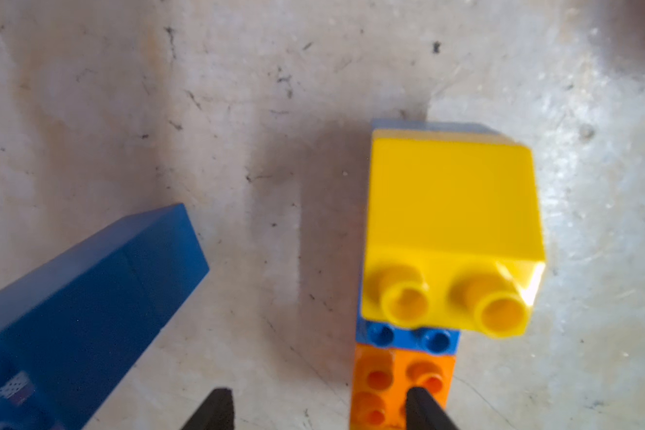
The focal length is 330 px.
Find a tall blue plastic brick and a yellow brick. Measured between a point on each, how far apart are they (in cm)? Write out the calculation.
Tall blue plastic brick: at (27, 362), depth ≈ 7.3 cm
Yellow brick: at (455, 246), depth ≈ 5.9 cm
Gap across the image ≈ 9.3 cm
Depth gap = 7.3 − 5.9 = 1.4 cm
Total distance = √(gap across the image² + depth gap²) = √(9.3² + 1.4²) = 9.4 cm
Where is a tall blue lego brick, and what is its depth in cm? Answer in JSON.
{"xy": [435, 341], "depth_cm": 9.3}
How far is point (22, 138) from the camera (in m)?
0.137
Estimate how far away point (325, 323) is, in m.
0.150
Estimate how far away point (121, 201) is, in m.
0.142
